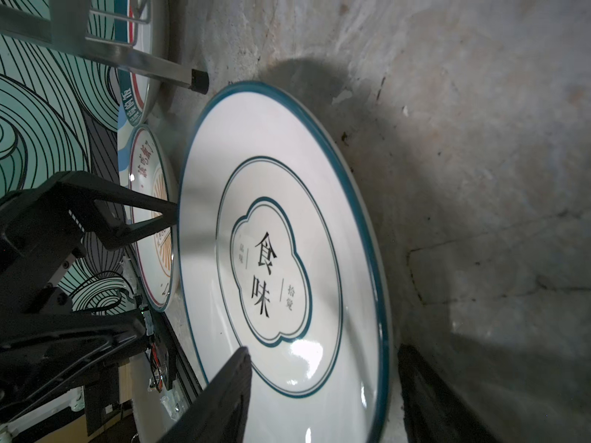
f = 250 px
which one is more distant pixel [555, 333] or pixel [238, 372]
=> Pixel [238, 372] is deeper.
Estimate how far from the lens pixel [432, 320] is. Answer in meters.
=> Estimated at 0.083 m.
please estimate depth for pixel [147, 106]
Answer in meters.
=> Roughly 0.271 m from the viewpoint.
